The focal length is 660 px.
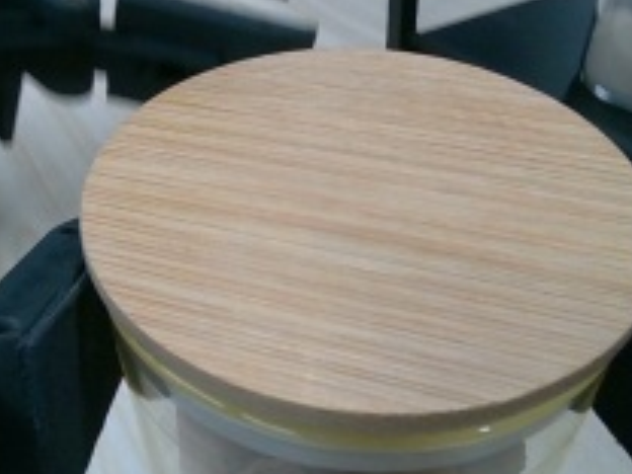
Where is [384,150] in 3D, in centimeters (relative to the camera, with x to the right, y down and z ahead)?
(0.9, -1.2, 9.0)

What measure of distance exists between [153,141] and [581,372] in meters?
0.059

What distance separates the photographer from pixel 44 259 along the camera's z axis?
82 mm

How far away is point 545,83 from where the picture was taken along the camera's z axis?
0.327 meters

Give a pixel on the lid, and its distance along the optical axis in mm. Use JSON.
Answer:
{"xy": [372, 238], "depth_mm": 79}

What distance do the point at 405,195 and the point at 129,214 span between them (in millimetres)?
34

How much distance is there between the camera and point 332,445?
0.065 meters

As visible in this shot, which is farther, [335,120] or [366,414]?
[335,120]

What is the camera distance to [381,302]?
0.234 ft

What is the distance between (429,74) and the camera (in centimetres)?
11.2

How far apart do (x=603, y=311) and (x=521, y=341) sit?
0.010 meters

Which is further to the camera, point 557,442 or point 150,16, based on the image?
point 150,16

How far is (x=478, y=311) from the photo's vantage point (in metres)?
0.071

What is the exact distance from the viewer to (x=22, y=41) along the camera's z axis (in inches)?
5.87

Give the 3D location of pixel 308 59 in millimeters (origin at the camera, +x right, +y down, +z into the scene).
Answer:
(-1, -31, 114)

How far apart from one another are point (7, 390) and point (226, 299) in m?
0.024

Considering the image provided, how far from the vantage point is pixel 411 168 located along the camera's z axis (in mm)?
88

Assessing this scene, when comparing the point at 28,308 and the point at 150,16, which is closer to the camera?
the point at 28,308
